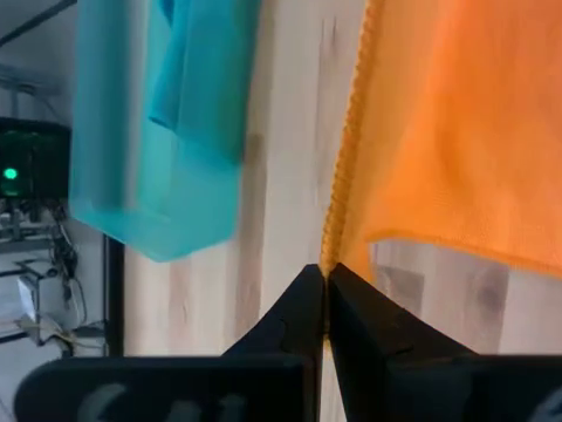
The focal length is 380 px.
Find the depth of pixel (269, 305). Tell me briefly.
In this image, the depth of pixel (269, 305) is roughly 11.9 in.
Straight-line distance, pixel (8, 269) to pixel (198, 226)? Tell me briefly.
A straight line from pixel (8, 269) to pixel (198, 226) would be 129.0 in long.
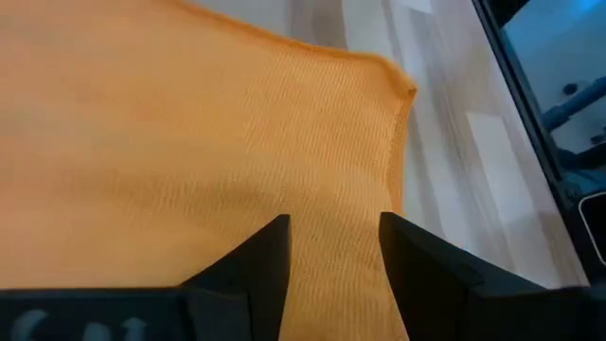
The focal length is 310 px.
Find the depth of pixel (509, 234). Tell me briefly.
In this image, the depth of pixel (509, 234) is roughly 7.0 in.
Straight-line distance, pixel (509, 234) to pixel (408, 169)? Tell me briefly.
A straight line from pixel (509, 234) to pixel (408, 169) would be 2.8 in long.
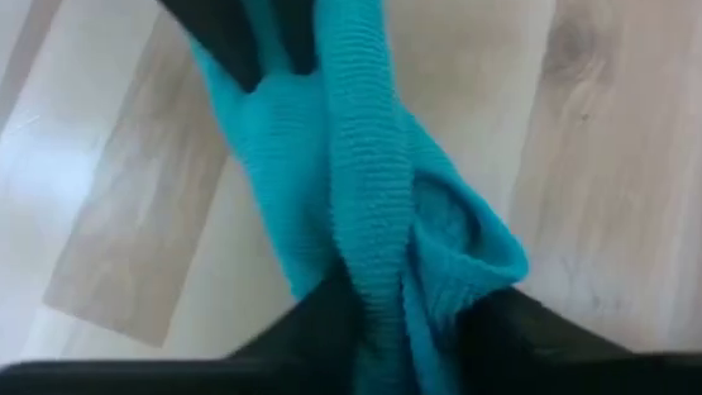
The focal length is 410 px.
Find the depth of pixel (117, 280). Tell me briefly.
In this image, the depth of pixel (117, 280) is roughly 4.7 in.
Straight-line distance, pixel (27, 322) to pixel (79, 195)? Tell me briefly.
A straight line from pixel (27, 322) to pixel (79, 195) would be 1.5 in long.
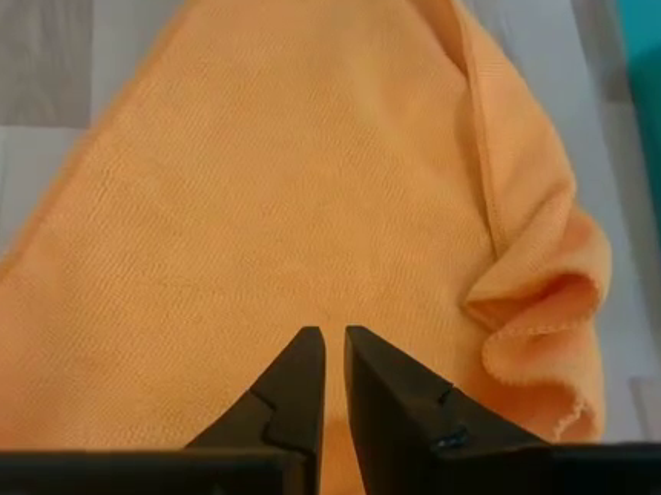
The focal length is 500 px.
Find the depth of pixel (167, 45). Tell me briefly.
In this image, the depth of pixel (167, 45) is roughly 8.7 in.
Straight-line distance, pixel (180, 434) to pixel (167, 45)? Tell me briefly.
A straight line from pixel (180, 434) to pixel (167, 45) would be 6.6 in long.
